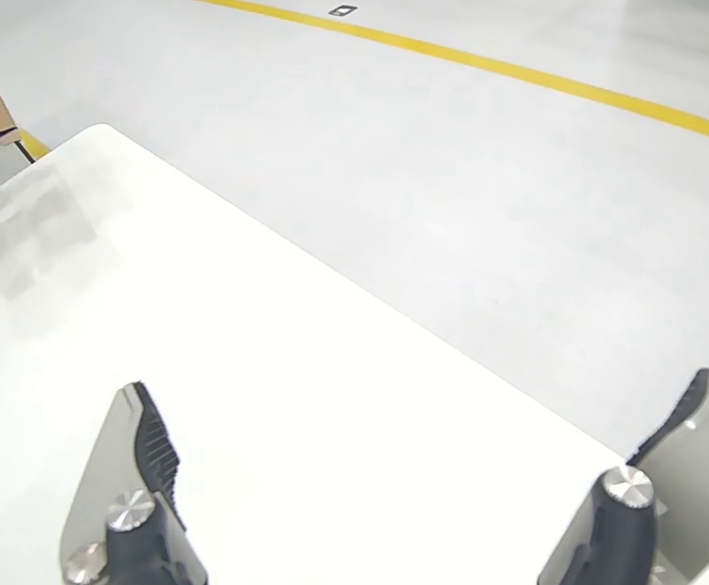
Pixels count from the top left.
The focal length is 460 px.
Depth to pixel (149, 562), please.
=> 7.1cm
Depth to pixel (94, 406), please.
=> 44.2cm
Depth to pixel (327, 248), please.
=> 138.8cm
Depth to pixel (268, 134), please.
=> 177.9cm
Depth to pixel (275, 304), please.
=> 47.2cm
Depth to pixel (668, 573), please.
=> 6.5cm
